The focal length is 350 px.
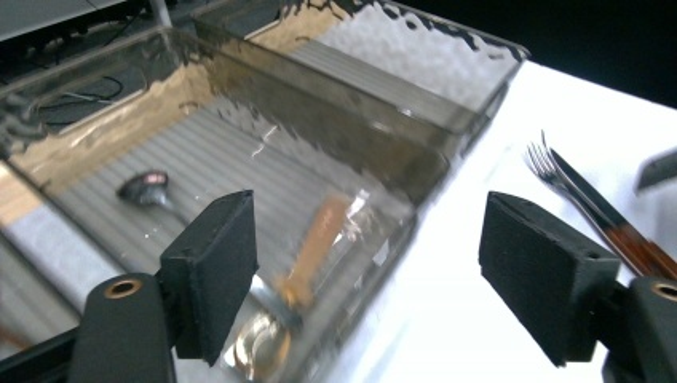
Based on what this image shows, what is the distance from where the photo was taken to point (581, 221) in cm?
27.6

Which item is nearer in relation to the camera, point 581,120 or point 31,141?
point 31,141

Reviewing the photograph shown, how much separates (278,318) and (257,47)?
0.20 metres

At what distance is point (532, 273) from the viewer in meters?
0.08

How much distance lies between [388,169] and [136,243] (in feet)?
0.60

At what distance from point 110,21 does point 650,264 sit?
6.974ft

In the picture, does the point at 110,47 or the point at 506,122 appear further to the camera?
the point at 506,122

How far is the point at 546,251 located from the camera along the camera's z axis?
0.238 feet

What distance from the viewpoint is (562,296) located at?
69mm

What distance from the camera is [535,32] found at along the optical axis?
0.55 meters

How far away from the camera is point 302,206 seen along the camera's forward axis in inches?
10.49

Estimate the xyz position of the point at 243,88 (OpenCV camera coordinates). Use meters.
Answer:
(-0.074, -0.082, 0.275)

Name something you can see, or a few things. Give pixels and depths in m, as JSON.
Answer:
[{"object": "spoon", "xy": [308, 264], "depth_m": 0.236}]

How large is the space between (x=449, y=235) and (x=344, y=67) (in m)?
0.23

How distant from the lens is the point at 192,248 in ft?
0.23

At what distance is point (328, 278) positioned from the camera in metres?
0.23

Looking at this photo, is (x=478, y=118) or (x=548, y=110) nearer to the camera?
(x=478, y=118)

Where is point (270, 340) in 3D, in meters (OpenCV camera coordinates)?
(-0.039, 0.088, 0.201)
